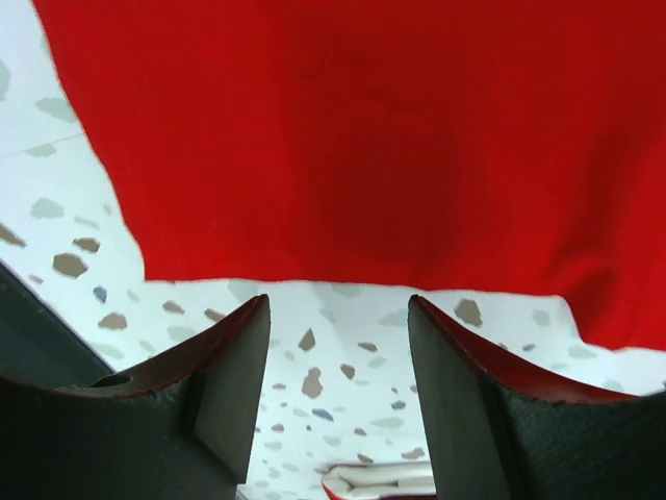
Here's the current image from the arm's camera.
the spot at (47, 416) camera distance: 0.043 m.
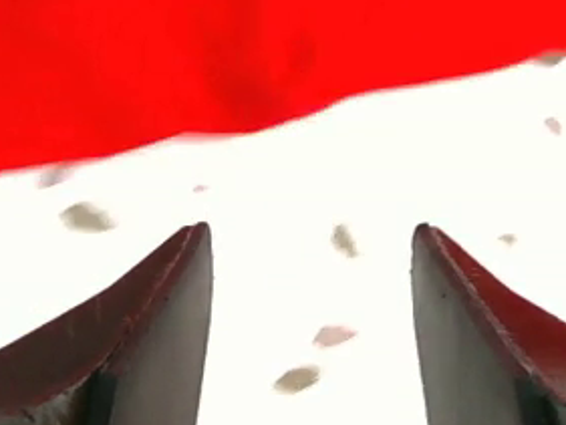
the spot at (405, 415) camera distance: 0.338 m.
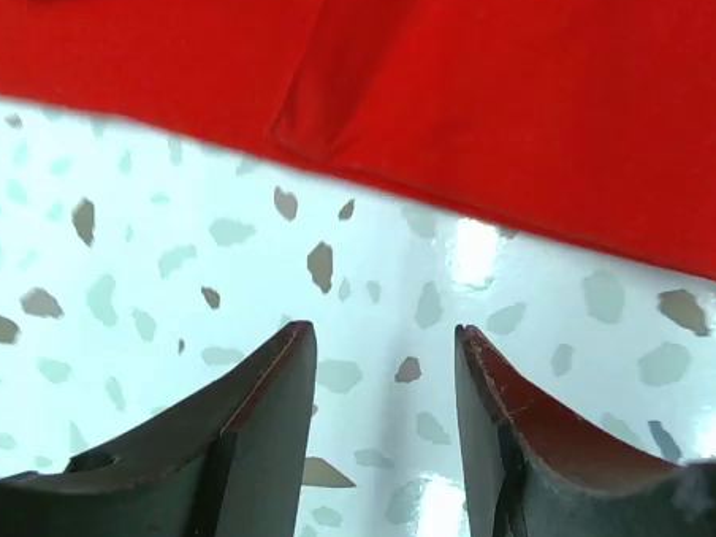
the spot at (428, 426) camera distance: 0.230 m.
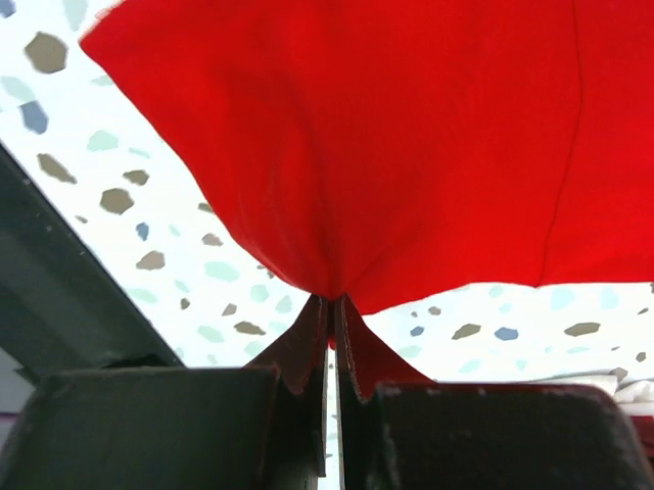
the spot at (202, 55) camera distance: 0.158 m.
